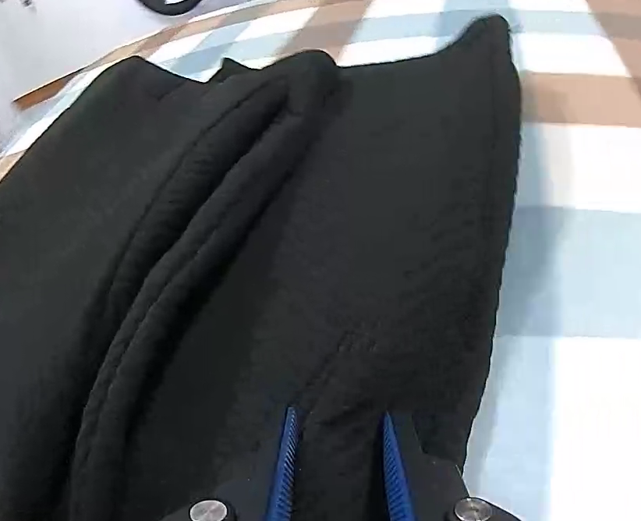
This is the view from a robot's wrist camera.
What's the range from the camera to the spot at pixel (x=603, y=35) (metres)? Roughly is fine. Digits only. 0.27
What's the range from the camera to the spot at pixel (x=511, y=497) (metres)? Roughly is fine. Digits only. 0.11
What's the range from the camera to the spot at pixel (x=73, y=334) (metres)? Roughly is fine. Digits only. 0.16
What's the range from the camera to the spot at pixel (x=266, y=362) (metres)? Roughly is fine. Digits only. 0.14
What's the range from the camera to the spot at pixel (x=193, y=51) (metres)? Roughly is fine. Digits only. 0.43
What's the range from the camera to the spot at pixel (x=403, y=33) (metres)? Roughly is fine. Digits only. 0.33
